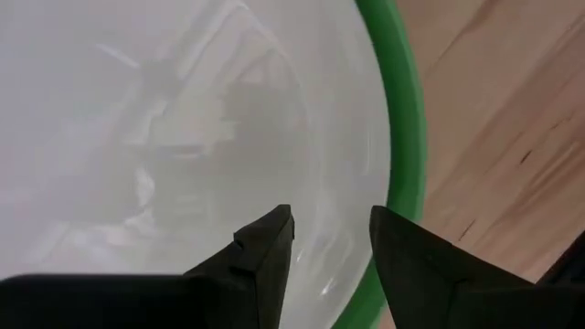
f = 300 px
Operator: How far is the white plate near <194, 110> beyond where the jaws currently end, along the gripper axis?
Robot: Moving straight along its axis, the tool tip reaches the level of the white plate near <194, 110> after 3.5 centimetres.
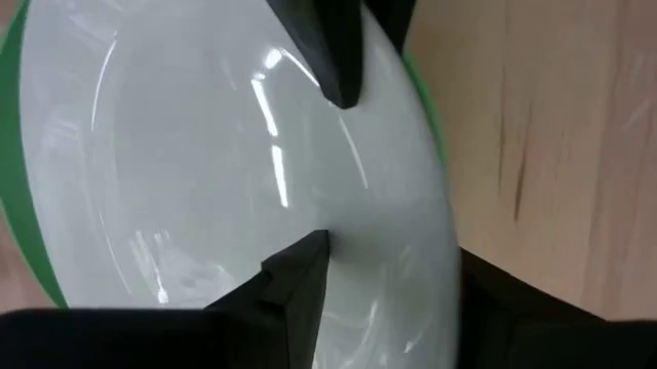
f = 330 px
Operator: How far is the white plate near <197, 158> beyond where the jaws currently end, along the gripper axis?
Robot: Moving straight along its axis, the tool tip reaches the level of the white plate near <197, 158> after 2.9 centimetres.
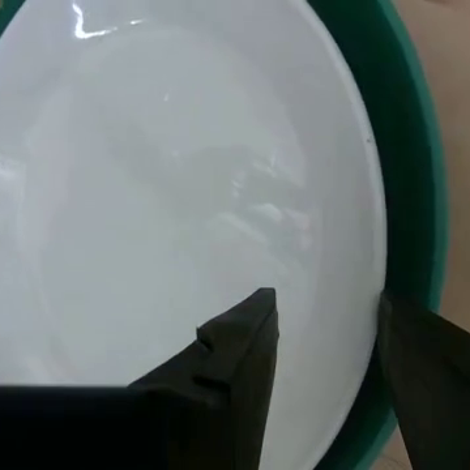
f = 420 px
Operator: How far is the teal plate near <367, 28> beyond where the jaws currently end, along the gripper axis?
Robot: Moving straight along its axis, the tool tip reaches the level of the teal plate near <367, 28> after 4.2 centimetres.
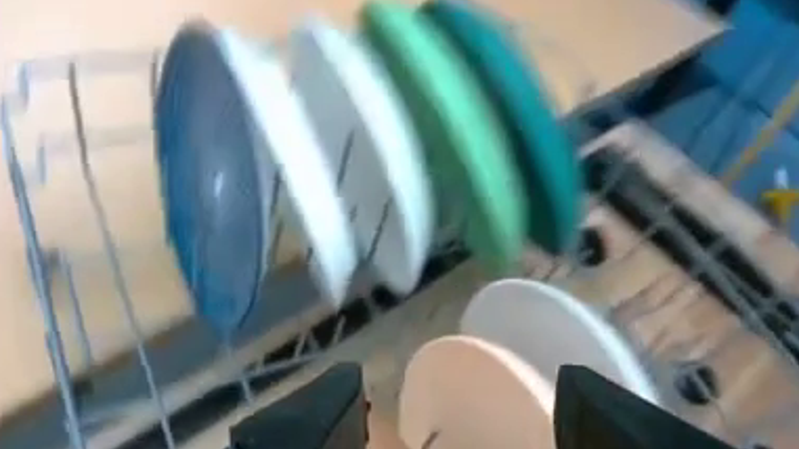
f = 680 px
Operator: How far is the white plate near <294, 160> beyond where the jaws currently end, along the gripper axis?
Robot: Moving straight along its axis, the tool tip reaches the level of the white plate near <294, 160> after 28.7 centimetres.
